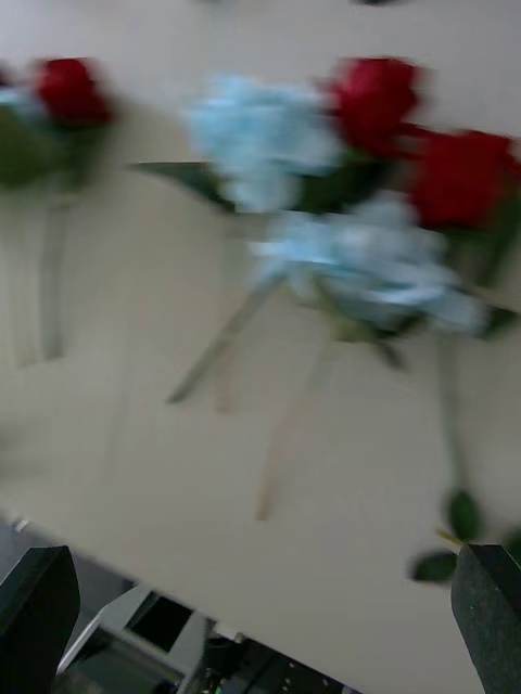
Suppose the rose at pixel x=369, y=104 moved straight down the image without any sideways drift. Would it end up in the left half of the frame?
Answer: no
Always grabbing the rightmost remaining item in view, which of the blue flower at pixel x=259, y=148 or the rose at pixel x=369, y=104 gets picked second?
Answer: the blue flower
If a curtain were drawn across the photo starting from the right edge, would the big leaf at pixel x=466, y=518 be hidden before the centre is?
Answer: yes
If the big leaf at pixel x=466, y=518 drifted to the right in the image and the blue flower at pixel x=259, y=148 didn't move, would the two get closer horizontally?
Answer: no
